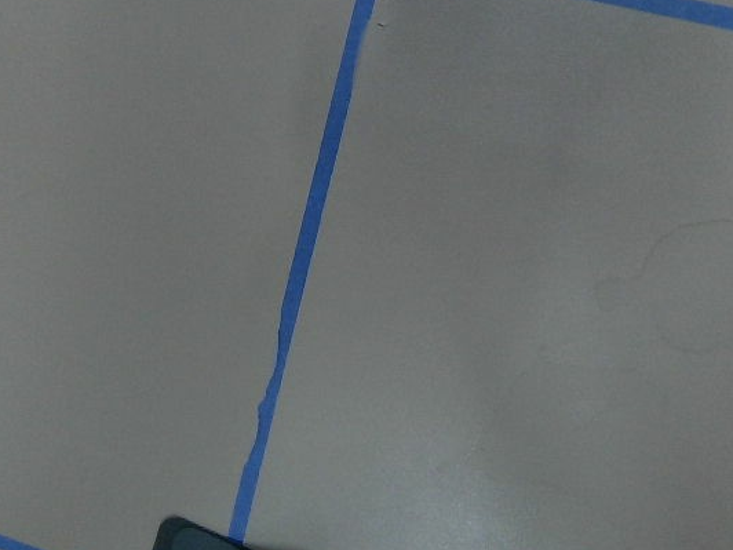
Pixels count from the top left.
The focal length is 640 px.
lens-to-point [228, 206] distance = 35.7 centimetres
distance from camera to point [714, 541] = 33.5 centimetres
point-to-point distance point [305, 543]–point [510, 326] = 17.7 centimetres
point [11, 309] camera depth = 39.3 centimetres
